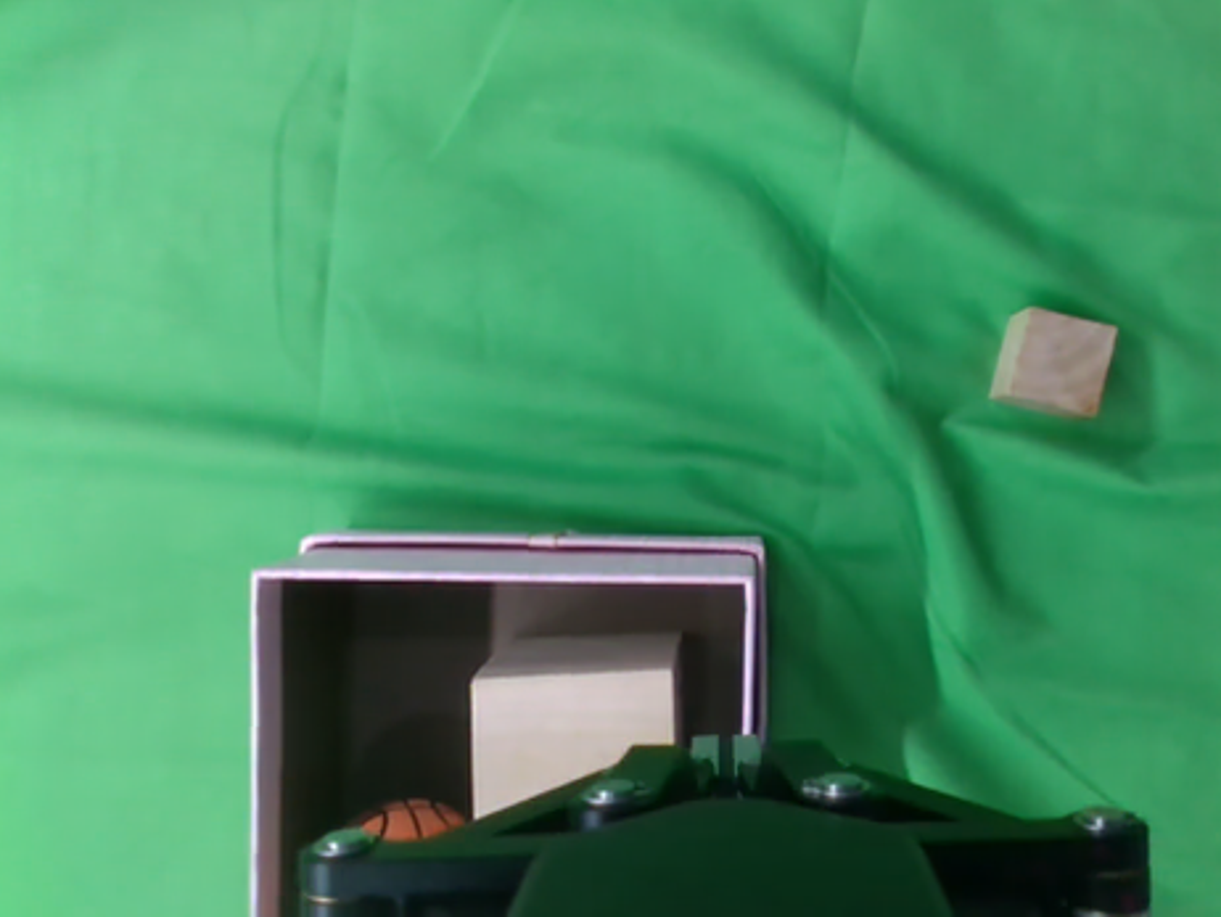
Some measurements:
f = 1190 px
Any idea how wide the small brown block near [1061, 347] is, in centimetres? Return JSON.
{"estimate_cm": 3.6}
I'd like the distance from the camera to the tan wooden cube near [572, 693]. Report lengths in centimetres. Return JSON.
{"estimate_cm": 35.9}
